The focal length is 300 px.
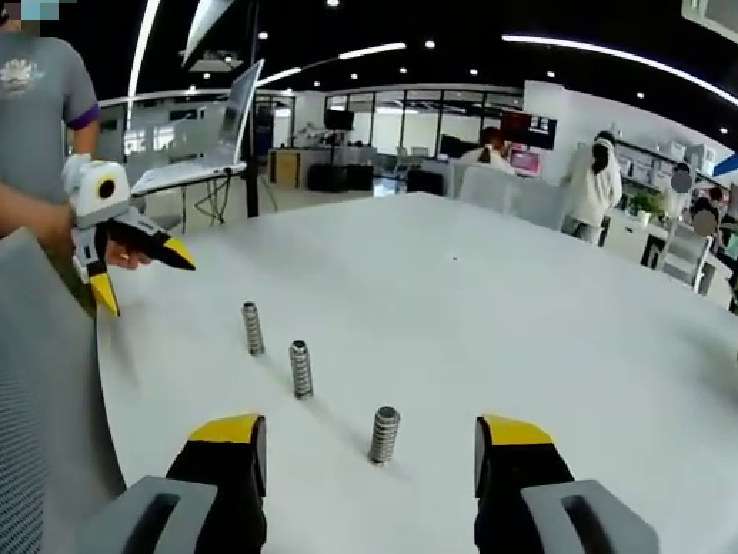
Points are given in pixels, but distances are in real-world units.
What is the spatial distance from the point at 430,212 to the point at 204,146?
492.9 centimetres

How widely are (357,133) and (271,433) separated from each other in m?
6.020

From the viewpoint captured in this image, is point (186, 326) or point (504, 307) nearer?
point (186, 326)

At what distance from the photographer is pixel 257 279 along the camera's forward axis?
1.490 feet

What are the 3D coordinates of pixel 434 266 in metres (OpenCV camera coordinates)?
(0.122, -0.020, 0.554)

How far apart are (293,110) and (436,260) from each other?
19.224 feet

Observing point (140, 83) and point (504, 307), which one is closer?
point (504, 307)

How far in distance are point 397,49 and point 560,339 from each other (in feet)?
17.173

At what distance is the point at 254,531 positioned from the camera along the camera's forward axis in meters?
0.058

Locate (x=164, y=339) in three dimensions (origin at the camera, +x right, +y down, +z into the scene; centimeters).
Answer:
(-24.3, 7.2, 29.6)

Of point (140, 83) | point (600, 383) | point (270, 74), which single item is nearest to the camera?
point (600, 383)

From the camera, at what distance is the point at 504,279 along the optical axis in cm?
52.7

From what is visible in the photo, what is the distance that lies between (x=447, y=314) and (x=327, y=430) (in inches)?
9.35

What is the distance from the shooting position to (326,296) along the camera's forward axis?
0.420 metres

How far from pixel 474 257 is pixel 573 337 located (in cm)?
29.4

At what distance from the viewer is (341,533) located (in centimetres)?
14.0

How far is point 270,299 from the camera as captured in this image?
1.320ft

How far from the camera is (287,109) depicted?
17.007ft

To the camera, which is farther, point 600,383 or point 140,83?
point 140,83

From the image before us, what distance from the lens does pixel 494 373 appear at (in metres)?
0.292

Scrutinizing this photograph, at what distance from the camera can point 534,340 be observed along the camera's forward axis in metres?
0.351

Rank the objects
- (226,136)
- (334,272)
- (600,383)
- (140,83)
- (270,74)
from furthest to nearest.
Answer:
(270,74), (140,83), (226,136), (334,272), (600,383)

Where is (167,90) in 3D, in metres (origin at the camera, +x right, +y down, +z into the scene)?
(-3.560, -3.422, 3.774)
